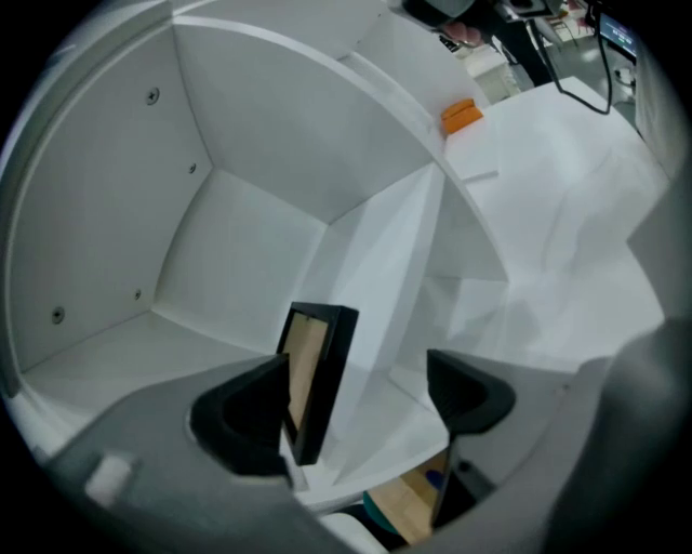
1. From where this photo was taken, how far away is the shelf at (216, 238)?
About 0.212 meters
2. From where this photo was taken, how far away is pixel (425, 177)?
About 0.099 meters
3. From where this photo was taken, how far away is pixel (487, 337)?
About 0.214 meters
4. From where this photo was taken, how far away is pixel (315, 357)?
About 0.112 meters
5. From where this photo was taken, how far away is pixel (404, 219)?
About 0.103 meters
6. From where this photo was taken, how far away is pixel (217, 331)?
About 0.214 meters
